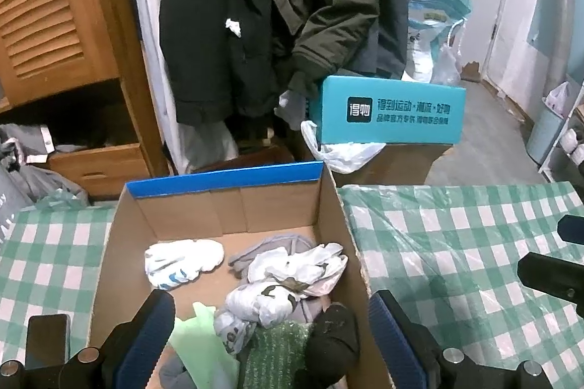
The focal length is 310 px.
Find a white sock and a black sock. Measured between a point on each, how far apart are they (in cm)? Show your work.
White sock: pixel (179, 261), depth ≈ 33.0 cm
Black sock: pixel (329, 354), depth ≈ 22.5 cm
Difference across the image ≈ 16.2 cm
Depth difference = 33.0 − 22.5 = 10.5 cm
Distance = √(difference across the image² + depth difference²) = √(16.2² + 10.5²) = 19.3 cm
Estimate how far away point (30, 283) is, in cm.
34.5
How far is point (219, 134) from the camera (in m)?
0.840
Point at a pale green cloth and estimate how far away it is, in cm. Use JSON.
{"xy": [204, 355], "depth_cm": 25.3}
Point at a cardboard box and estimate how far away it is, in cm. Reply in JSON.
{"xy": [336, 225], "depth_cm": 29.1}
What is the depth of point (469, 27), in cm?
125.0
